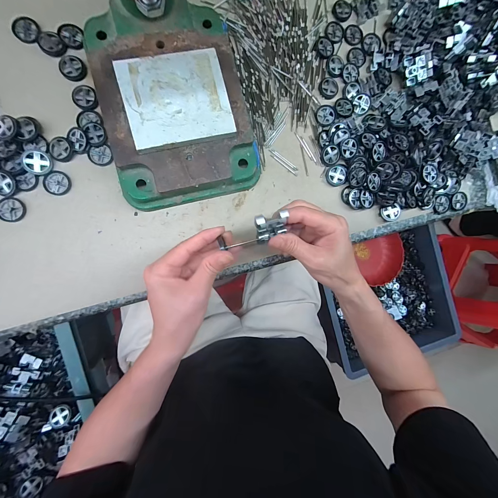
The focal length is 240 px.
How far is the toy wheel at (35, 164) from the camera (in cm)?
27.3
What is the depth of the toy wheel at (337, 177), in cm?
32.9
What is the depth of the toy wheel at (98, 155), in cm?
28.8
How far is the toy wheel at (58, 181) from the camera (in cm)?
27.8
